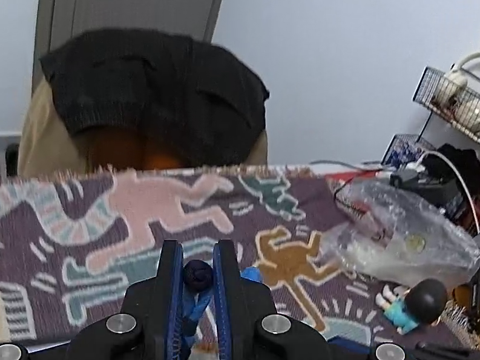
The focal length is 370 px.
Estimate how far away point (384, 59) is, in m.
1.012
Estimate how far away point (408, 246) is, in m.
0.503
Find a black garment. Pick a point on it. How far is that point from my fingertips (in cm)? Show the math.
Where the fingertips would meet: pixel (194, 251), depth ≈ 13.1 cm
Black garment: pixel (183, 92), depth ≈ 75.9 cm
Ahead = object depth - fingertip depth = 75.9 - 13.1 = 62.8 cm
Right of the fingertips ≈ -2.4 cm
Down from the fingertips ≈ -16.1 cm
Distance = √(ahead² + right² + down²) = √(62.8² + (-2.4)² + (-16.1)²) = 64.9 cm
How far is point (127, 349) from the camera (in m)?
0.073
